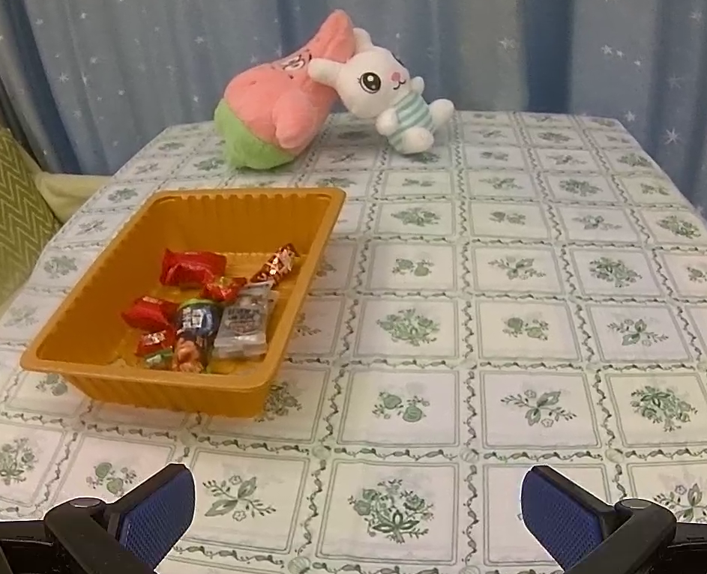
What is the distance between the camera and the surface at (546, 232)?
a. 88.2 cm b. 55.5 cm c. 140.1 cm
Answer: b
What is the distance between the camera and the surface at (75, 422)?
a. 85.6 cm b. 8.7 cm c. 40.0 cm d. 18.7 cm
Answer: c
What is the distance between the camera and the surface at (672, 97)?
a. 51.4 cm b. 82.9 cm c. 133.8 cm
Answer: b
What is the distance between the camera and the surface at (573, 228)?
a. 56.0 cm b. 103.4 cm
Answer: a
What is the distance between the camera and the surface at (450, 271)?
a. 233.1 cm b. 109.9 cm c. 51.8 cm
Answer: c
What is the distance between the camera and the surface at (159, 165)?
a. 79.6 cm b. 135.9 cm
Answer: a
